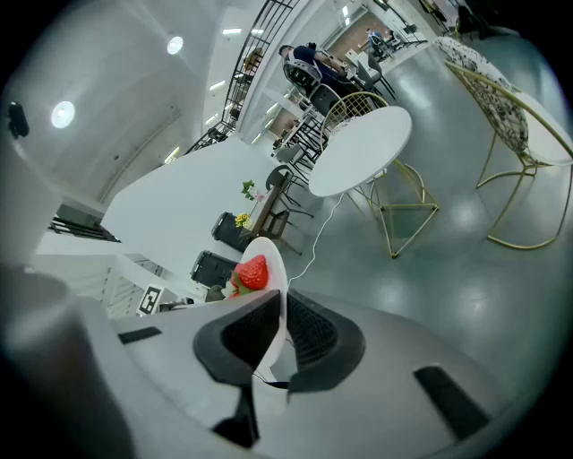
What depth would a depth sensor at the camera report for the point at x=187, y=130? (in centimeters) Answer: 432
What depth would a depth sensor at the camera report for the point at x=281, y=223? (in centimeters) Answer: 164
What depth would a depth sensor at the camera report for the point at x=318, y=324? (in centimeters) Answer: 7
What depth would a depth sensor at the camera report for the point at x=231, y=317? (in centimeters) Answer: 6
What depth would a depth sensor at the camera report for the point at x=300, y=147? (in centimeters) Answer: 216
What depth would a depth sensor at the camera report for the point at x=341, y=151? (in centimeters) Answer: 53
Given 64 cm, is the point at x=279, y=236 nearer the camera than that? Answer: No.
